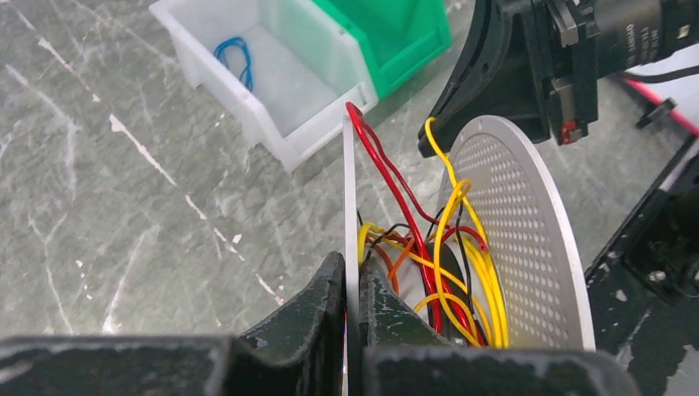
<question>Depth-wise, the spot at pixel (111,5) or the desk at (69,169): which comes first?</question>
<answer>desk at (69,169)</answer>
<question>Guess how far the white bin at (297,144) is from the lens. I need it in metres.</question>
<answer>0.400</answer>
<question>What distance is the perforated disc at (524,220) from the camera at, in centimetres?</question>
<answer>15.0</answer>
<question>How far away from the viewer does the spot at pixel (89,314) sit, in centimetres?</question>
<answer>36.1</answer>
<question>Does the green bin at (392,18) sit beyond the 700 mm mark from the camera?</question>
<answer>No.</answer>
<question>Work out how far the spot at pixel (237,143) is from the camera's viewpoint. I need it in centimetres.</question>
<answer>43.8</answer>
